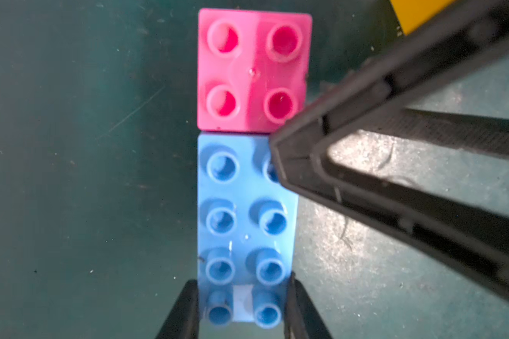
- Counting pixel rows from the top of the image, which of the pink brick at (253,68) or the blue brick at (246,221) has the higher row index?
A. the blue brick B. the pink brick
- A
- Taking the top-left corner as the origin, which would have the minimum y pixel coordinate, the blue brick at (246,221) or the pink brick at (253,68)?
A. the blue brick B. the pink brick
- B
